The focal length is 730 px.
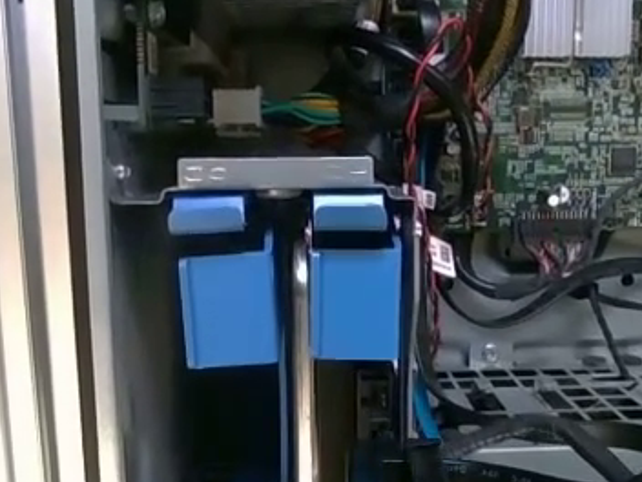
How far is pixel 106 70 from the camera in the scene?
0.536 ft

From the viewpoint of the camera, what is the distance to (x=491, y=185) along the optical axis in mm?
301

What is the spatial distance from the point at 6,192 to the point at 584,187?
0.819 feet

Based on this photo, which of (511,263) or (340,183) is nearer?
(340,183)

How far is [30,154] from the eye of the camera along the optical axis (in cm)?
31.8

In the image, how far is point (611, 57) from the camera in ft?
0.970

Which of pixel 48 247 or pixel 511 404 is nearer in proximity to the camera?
pixel 511 404

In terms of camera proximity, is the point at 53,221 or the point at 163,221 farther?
the point at 53,221

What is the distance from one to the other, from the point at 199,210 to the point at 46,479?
23.2 centimetres

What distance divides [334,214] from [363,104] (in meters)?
0.099

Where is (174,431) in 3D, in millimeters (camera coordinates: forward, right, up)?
(230, -47, -61)

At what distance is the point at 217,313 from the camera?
0.166 meters

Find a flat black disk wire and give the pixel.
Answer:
[573,466]

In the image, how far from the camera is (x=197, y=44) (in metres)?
0.198

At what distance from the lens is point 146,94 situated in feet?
0.572

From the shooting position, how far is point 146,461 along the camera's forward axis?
0.197 m

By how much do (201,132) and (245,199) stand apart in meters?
0.040

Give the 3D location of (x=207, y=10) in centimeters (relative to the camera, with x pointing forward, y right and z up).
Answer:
(21.0, -3.3, 6.7)
